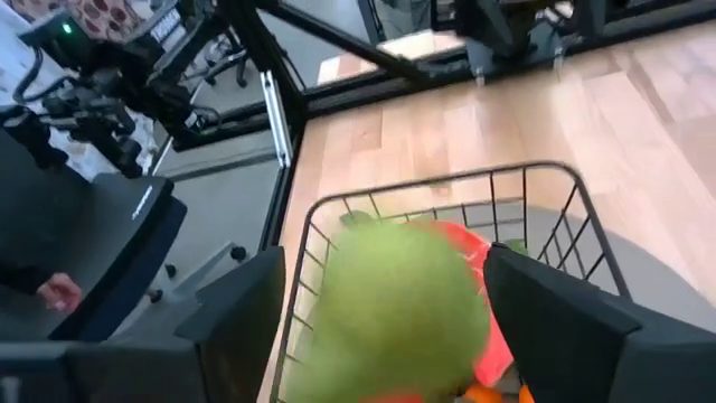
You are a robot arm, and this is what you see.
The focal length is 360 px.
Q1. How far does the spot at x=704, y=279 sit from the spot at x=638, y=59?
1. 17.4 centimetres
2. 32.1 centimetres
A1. 2

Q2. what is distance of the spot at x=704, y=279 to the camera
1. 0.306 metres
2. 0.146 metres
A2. 1

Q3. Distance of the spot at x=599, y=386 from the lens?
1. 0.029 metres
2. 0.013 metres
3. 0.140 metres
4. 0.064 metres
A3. 4

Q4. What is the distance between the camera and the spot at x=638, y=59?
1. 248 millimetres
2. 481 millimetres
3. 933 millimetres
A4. 2

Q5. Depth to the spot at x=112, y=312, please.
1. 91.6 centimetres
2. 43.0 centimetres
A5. 1

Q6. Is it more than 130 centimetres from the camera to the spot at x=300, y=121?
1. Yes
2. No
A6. 2

